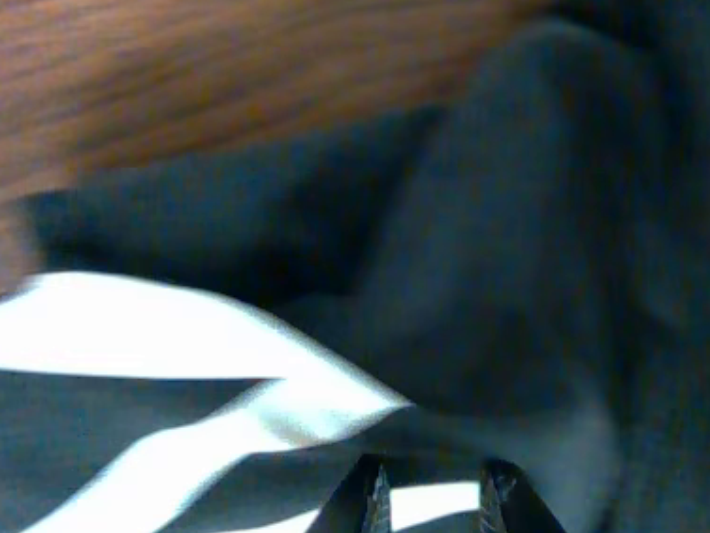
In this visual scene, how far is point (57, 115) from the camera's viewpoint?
0.138m

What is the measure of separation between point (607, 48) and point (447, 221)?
0.200ft

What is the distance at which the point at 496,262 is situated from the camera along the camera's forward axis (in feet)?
0.486

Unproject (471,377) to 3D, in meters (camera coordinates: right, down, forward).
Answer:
(0.029, 0.027, 0.146)

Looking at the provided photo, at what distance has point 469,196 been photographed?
14.5 cm

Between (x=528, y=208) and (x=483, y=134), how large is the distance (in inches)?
0.84

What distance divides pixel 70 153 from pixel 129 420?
58 millimetres

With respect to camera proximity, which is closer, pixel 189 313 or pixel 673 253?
pixel 189 313

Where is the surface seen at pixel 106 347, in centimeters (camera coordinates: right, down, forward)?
(-4.9, 1.6, 13.1)

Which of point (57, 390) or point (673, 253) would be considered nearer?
point (57, 390)

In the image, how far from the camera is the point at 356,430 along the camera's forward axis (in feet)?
0.455

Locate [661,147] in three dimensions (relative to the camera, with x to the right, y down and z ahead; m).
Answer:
(0.082, -0.032, 0.153)

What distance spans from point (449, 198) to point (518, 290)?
2.9 centimetres

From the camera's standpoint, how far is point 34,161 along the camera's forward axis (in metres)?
0.139

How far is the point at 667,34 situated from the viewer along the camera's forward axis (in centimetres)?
14.8

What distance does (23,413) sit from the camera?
12.9 centimetres

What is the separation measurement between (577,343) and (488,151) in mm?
55

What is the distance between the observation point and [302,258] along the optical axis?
0.148 metres

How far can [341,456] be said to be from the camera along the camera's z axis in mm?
138

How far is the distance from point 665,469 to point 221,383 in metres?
0.119

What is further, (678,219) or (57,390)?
(678,219)
